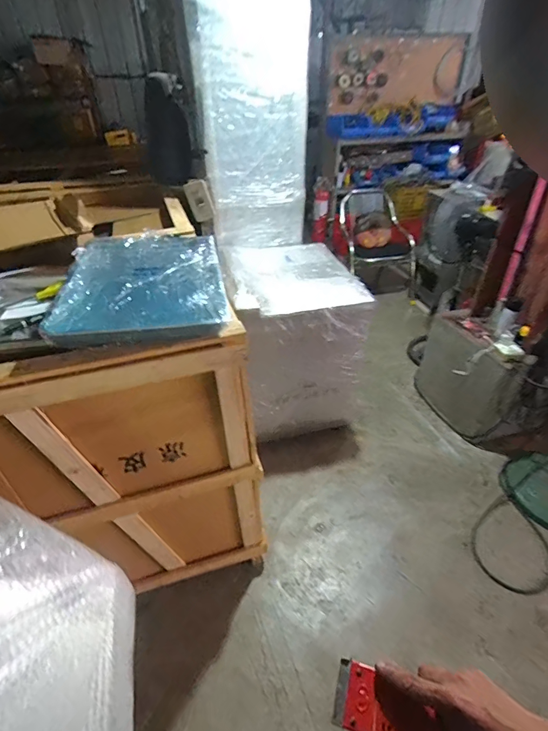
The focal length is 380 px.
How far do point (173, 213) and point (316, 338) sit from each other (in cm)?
83.0

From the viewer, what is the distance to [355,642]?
129.1 cm

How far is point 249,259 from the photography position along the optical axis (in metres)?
2.030

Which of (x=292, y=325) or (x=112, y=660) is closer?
(x=112, y=660)

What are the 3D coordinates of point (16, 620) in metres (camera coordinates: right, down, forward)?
(-0.353, 0.349, 0.525)

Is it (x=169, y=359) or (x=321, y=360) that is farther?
(x=321, y=360)

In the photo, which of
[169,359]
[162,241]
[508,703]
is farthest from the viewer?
[162,241]

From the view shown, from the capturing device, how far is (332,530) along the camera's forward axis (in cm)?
162.0

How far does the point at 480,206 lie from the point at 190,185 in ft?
6.606

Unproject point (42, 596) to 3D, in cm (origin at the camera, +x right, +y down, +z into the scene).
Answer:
(-34.0, 33.9, 56.3)

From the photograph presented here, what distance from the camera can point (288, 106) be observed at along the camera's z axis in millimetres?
1616

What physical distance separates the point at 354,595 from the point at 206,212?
146.4 cm

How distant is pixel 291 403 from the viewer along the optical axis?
179.7 centimetres

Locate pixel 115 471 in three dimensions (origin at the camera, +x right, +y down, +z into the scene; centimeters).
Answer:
(-43.6, 29.1, 105.6)

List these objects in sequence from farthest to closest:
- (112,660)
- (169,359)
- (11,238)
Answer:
(11,238) → (169,359) → (112,660)

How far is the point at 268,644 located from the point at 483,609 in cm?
78.3

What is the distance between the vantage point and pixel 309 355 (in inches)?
64.57

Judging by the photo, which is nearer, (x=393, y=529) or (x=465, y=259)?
(x=393, y=529)

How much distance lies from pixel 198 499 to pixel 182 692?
2.070ft

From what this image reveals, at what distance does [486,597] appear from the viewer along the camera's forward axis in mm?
1412

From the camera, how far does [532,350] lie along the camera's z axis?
174.0 cm

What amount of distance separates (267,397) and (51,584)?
1229 millimetres

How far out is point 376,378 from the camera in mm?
2353
